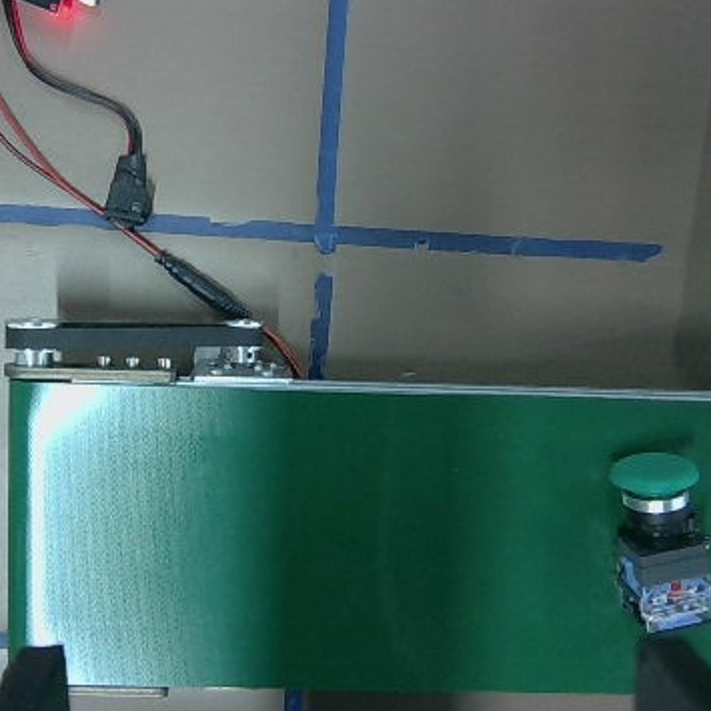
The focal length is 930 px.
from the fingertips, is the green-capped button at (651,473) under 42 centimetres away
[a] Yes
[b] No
a
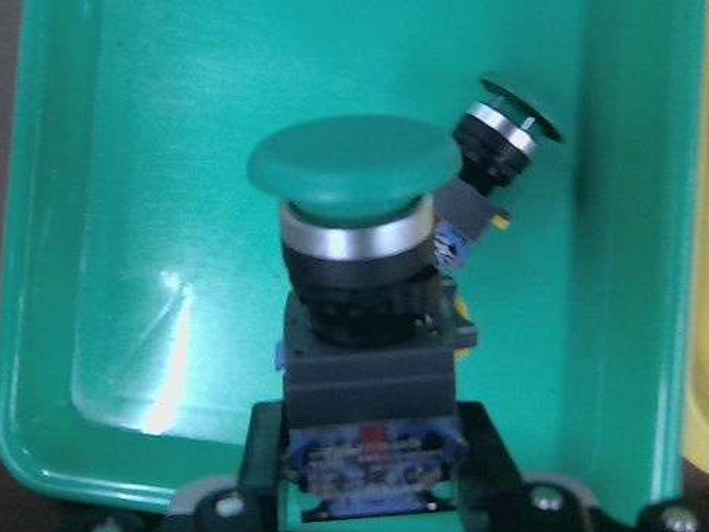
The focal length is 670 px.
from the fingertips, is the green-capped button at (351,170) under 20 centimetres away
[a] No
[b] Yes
b
